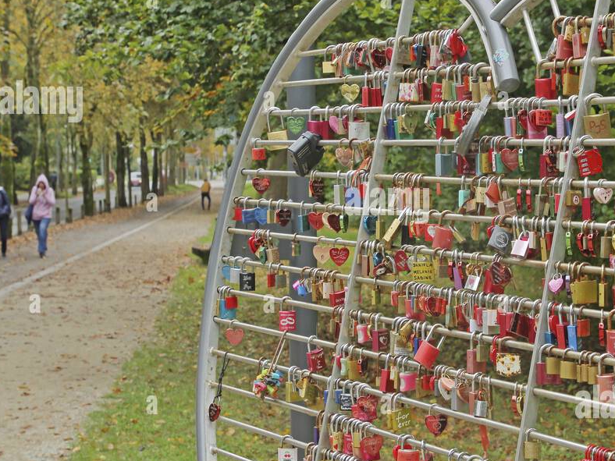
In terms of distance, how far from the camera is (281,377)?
446 cm

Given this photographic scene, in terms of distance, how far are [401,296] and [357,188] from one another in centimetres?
51

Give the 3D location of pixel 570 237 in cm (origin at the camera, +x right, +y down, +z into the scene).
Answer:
(82, 2, 315)

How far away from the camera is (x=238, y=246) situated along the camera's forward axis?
19.3ft

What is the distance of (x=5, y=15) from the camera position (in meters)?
32.4

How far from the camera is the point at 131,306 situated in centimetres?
1758

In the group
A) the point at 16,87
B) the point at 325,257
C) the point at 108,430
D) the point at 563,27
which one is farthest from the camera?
the point at 16,87

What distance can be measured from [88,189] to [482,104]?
38855mm

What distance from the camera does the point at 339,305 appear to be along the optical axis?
4.13 m

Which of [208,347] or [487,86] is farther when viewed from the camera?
[208,347]

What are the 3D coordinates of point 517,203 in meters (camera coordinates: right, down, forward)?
(0.75, -0.09, 3.60)

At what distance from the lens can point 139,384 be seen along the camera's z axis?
37.5 ft

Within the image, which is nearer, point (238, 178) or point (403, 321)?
point (403, 321)

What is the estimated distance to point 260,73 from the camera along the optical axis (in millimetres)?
10930

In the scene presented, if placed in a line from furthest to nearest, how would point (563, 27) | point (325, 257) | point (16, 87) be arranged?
point (16, 87), point (325, 257), point (563, 27)

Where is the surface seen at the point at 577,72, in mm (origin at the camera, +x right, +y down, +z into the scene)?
(871, -511, 3255)

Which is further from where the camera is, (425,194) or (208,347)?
(208,347)

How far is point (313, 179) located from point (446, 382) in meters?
1.30

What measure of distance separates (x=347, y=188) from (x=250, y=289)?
1122mm

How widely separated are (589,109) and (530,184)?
0.30 metres

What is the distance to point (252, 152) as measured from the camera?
4854 mm

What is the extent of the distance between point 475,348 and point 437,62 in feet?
3.53

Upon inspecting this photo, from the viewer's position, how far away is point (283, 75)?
471 centimetres
